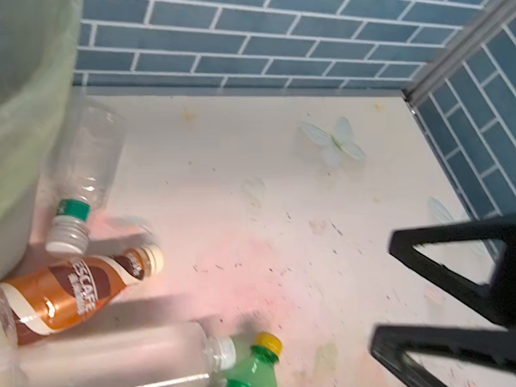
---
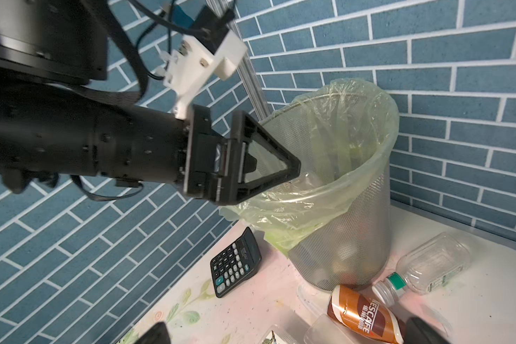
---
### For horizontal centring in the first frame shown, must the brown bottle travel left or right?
right

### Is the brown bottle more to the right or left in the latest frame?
right

